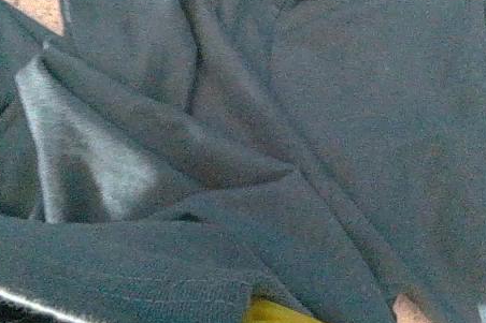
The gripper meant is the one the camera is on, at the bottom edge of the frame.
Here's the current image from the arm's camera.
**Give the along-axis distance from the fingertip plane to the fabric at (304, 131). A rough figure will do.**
13cm.

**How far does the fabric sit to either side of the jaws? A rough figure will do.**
Right 4cm.

